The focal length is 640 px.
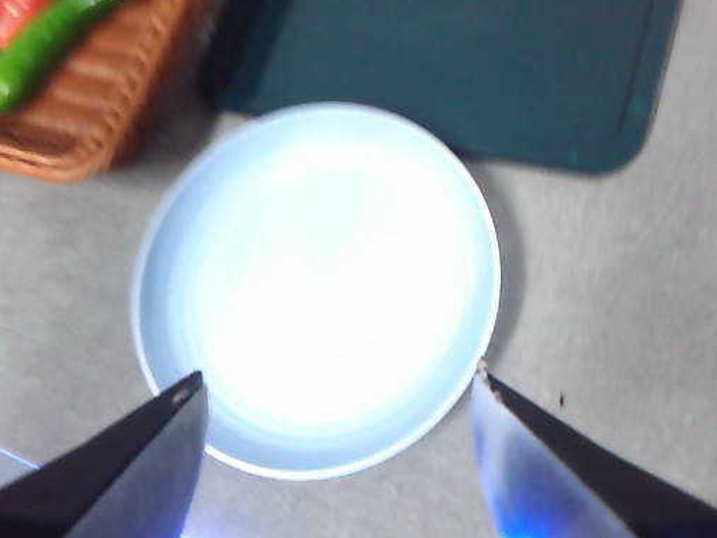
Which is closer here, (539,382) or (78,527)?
(78,527)

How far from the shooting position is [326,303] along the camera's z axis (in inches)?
13.82

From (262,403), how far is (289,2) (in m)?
0.26

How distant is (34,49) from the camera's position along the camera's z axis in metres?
0.41

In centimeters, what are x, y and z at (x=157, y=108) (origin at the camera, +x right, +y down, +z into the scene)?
(-13.1, -10.4, 41.3)

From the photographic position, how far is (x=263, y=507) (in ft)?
1.08

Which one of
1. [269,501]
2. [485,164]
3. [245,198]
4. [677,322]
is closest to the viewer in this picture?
[677,322]

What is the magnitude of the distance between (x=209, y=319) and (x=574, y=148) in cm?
22.0

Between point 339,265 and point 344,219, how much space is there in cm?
2.7

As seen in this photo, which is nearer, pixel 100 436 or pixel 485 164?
pixel 100 436

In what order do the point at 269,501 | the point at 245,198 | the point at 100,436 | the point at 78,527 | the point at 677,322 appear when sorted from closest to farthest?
the point at 78,527
the point at 100,436
the point at 677,322
the point at 269,501
the point at 245,198

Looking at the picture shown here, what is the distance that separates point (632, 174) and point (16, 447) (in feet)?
1.23

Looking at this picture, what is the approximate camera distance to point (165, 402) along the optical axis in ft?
0.36

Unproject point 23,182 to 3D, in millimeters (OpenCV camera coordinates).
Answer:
(-226, -58, 428)

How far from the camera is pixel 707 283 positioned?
307mm

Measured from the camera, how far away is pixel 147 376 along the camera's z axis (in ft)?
1.12

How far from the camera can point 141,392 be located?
0.36 meters

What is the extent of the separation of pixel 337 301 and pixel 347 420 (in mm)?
64

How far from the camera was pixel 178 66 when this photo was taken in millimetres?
422

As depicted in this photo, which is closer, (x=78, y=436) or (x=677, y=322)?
(x=677, y=322)

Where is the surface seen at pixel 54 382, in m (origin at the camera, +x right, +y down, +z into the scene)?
(-0.181, 0.068, 0.380)

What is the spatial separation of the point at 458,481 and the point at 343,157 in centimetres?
18.7

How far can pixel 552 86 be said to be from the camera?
0.35 metres
